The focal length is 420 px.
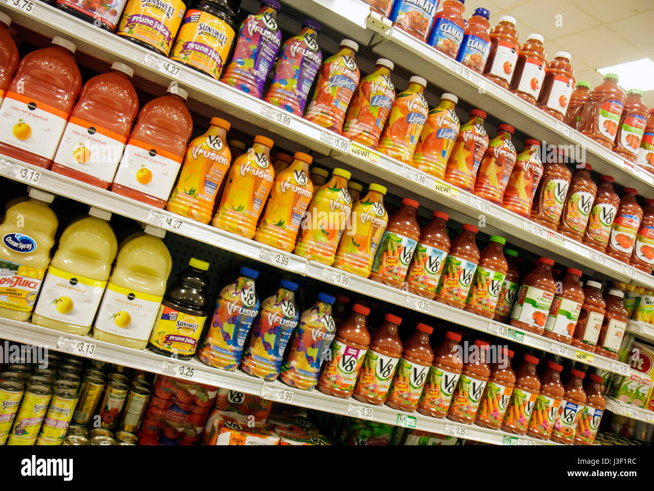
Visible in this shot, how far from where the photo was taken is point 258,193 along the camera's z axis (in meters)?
1.73

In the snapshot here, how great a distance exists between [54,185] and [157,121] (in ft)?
1.38

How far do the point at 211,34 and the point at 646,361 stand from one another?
3.23 metres

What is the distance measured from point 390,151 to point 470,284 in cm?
79

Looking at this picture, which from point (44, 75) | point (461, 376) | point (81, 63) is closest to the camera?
point (44, 75)

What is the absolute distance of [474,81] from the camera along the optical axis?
1946 millimetres

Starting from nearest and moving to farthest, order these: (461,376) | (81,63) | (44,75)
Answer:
1. (44,75)
2. (81,63)
3. (461,376)

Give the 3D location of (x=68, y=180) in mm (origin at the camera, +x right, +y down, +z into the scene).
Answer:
(-854, -216, 1402)

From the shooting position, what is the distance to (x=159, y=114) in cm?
159

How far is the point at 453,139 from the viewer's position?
6.70ft

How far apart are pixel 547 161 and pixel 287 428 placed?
203 cm

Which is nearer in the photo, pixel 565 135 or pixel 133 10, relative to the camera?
pixel 133 10

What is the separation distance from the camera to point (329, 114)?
71.8 inches

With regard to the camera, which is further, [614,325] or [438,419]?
[614,325]

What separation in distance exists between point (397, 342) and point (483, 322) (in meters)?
0.45

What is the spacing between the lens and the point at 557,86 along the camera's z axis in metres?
2.26

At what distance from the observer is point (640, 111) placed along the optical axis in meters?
2.53

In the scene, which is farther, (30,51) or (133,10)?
(30,51)

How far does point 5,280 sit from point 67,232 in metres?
0.24

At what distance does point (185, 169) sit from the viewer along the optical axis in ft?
5.36

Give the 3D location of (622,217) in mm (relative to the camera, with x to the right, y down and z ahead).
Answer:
(1753, -166, 2498)

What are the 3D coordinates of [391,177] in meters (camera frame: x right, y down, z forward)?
(0.32, -0.34, 2.09)

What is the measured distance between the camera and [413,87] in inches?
77.9
